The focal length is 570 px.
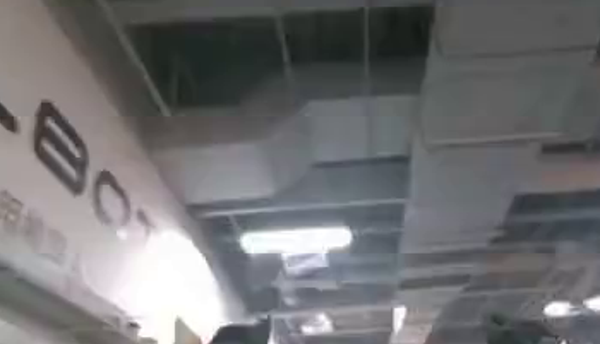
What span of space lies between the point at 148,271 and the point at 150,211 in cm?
56.7

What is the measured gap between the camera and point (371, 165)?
6528mm

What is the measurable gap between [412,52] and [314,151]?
149.2cm

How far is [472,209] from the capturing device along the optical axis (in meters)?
5.850

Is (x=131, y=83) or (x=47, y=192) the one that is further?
(x=131, y=83)

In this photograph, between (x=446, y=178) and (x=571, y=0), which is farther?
(x=446, y=178)

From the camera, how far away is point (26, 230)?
3.339 meters

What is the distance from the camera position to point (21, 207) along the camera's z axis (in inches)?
131.02

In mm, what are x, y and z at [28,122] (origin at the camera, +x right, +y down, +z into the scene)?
(-1582, -286, 3501)

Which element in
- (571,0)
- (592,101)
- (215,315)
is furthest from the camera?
(215,315)

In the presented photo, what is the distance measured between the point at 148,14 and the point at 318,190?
291.0cm

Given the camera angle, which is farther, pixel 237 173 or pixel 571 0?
pixel 237 173

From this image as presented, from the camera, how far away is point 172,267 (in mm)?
5803

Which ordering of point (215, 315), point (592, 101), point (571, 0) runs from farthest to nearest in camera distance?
point (215, 315), point (592, 101), point (571, 0)

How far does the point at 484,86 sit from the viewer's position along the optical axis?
3.954 meters

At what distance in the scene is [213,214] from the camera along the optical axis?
6663mm

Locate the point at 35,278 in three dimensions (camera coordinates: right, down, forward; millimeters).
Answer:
(-1234, 501, 2765)

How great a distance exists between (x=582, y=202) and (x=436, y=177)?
2280mm

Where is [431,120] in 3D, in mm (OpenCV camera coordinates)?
(1029, -399, 4385)

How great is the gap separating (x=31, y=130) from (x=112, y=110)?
4.220 ft

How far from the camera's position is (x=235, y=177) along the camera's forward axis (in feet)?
19.223

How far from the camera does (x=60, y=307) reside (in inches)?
124.32

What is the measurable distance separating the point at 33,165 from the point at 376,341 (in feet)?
23.932
